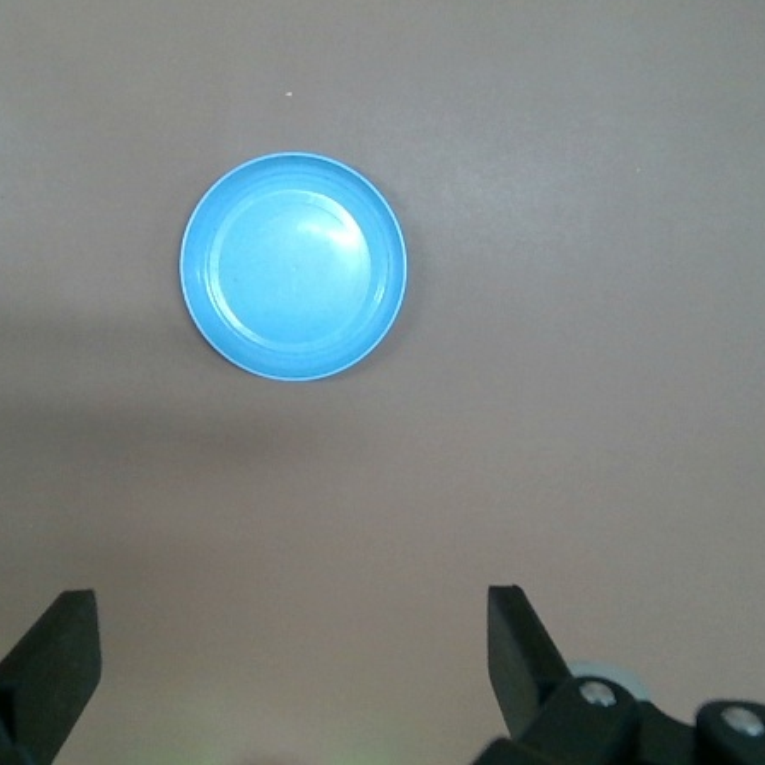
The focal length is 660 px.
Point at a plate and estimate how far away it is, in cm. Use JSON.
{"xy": [292, 245], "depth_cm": 58.7}
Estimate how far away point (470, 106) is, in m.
0.574
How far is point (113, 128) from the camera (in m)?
0.579
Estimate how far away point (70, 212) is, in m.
0.591
